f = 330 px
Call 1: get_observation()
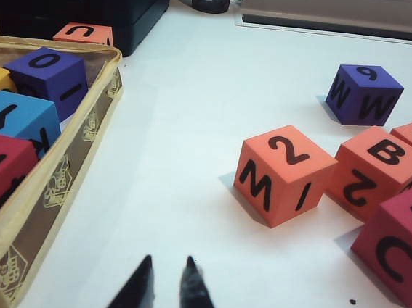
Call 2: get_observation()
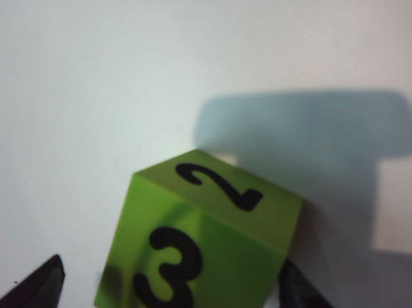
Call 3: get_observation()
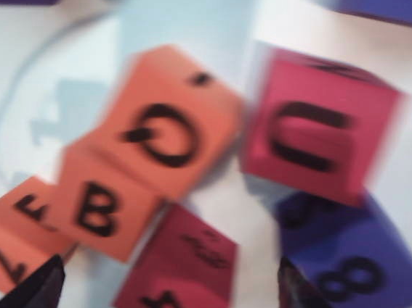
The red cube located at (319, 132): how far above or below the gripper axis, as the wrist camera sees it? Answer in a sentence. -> Aligning the fingers with the red cube located at (319, 132), as seen in the wrist camera, takes a vertical move of 1.8 centimeters up.
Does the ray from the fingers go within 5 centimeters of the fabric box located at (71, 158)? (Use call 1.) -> no
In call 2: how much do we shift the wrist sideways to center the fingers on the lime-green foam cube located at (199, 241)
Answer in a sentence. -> Relative to the jaws, the side-to-side position of the lime-green foam cube located at (199, 241) is 0.9 centimeters right.
